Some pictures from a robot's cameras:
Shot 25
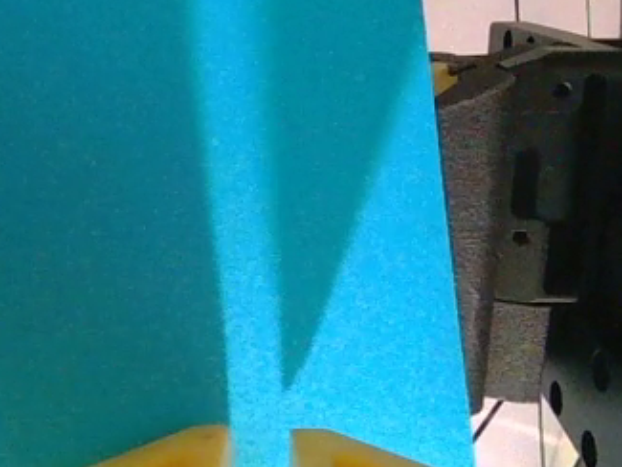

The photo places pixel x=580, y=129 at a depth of 5.1 inches.
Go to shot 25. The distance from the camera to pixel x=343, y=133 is 3.7 inches.
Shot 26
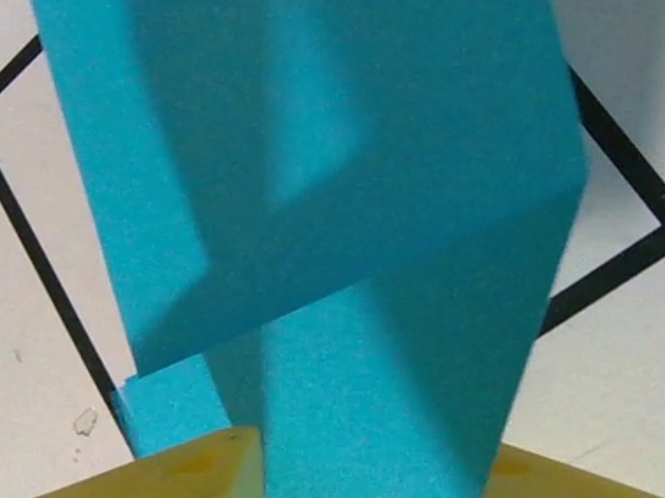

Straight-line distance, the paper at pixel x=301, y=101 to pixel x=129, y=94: 1.5 inches.
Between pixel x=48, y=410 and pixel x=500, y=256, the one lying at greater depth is pixel x=48, y=410.
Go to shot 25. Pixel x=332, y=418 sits 4.1 inches from the camera.
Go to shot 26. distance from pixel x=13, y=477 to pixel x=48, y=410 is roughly 0.7 inches
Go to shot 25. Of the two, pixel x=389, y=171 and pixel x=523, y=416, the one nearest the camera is pixel x=389, y=171.
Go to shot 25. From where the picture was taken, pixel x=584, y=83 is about 5.0 inches away.
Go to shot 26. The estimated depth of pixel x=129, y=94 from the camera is 5.1 inches.
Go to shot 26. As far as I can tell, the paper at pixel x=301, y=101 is 4.5 inches from the camera.
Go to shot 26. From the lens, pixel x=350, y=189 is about 4.4 inches away.
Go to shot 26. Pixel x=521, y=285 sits 4.0 inches from the camera.
